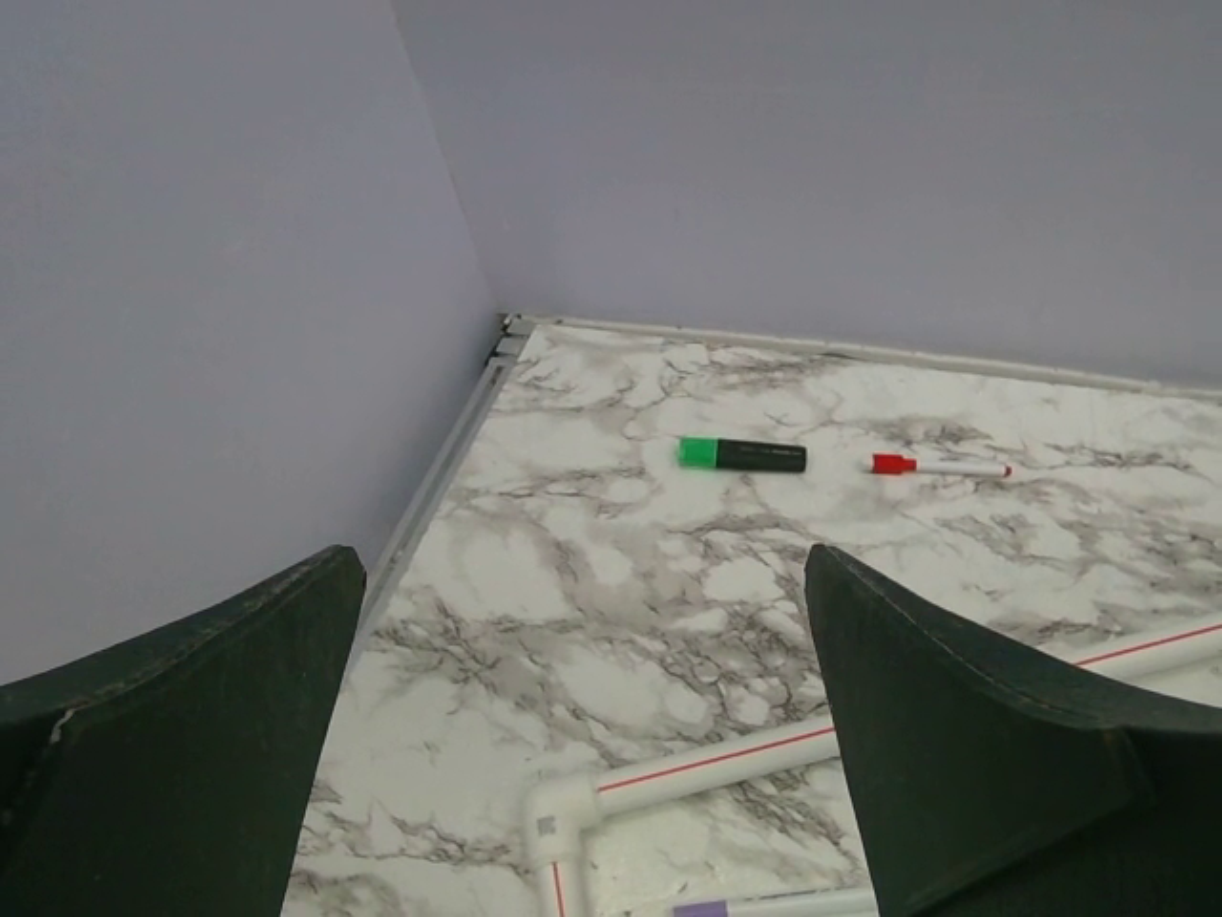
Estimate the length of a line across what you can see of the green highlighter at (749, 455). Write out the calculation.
Real span ≈ 10.4 cm
Opposite edges: (678, 451), (806, 459)
Apparent span = √((806 − 678)² + (459 − 451)²) = 128 px
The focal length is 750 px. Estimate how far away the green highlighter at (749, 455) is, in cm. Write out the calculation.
Depth = focal length × real span ÷ apparent span = 750 × 10.4 ÷ 128 = 60.9 cm
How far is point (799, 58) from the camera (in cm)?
51.7
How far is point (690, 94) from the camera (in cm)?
56.2
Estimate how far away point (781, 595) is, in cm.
54.7
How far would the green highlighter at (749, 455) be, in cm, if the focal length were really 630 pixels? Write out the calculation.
Depth = focal length × real span ÷ apparent span = 630 × 10.4 ÷ 128 = 51.2 cm
